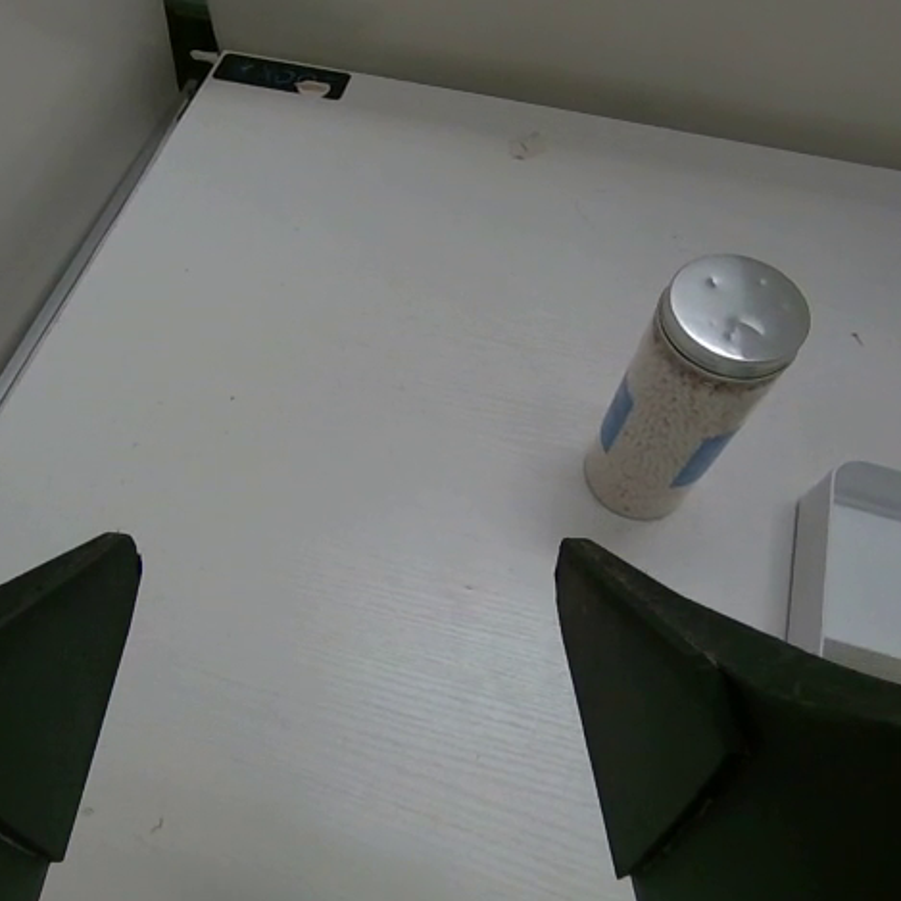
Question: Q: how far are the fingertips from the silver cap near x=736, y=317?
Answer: Around 0.232 meters to the silver cap near x=736, y=317.

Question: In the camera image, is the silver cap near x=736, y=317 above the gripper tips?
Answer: Yes.

